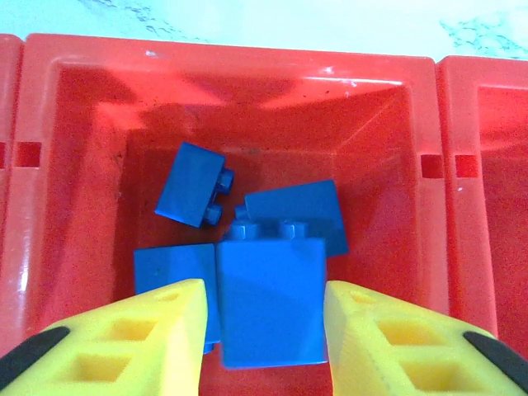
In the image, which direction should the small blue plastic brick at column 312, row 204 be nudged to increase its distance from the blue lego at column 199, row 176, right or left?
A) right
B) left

A

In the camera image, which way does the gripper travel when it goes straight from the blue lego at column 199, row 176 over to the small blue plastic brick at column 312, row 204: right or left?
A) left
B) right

B

